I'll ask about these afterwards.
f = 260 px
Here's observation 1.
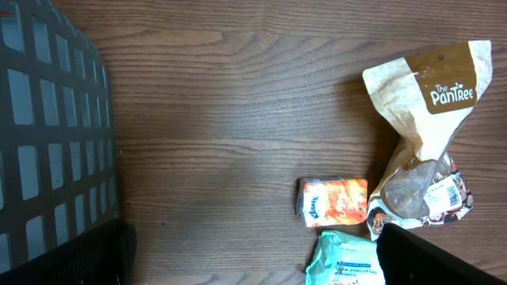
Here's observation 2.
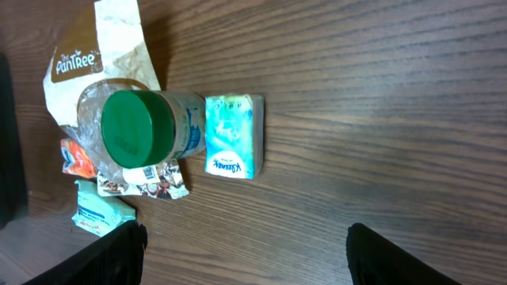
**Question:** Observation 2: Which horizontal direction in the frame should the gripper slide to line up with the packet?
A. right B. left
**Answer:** B

